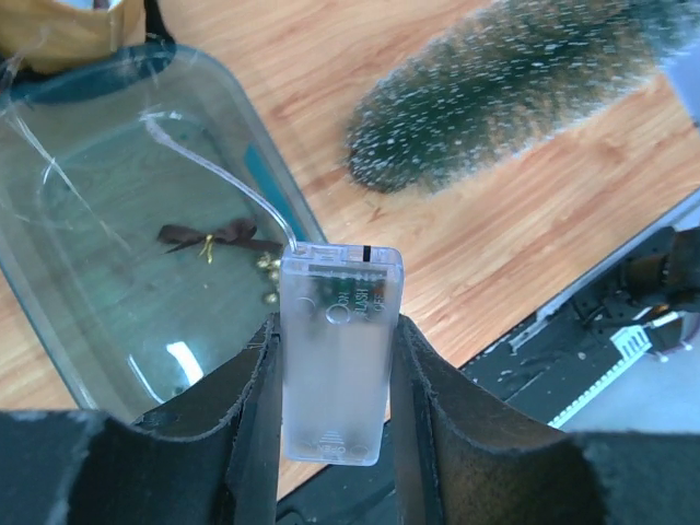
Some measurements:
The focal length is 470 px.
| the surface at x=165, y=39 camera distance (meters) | 0.43 |
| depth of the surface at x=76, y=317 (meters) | 0.46 |
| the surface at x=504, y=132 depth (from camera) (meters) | 0.36 |
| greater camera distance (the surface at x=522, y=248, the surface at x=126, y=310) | surface at x=522, y=248 |
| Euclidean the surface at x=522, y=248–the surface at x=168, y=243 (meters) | 0.42 |
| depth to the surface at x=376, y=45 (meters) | 0.58 |
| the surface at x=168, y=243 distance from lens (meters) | 0.49 |
